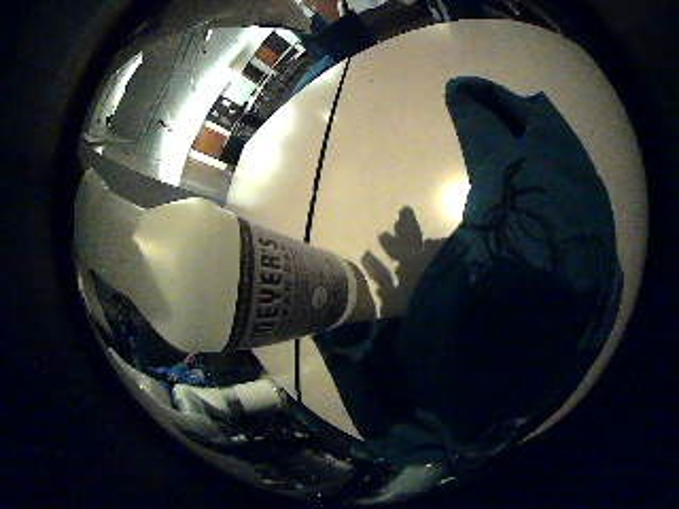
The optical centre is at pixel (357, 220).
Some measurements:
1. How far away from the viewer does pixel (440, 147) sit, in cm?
Maybe 15 centimeters.
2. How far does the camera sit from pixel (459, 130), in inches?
Looks like 6 inches.
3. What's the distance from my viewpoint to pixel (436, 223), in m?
Around 0.14 meters.
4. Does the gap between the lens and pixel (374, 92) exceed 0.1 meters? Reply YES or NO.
YES
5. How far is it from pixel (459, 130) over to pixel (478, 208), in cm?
Looks like 10 centimeters.
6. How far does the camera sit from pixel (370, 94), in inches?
Maybe 10 inches.
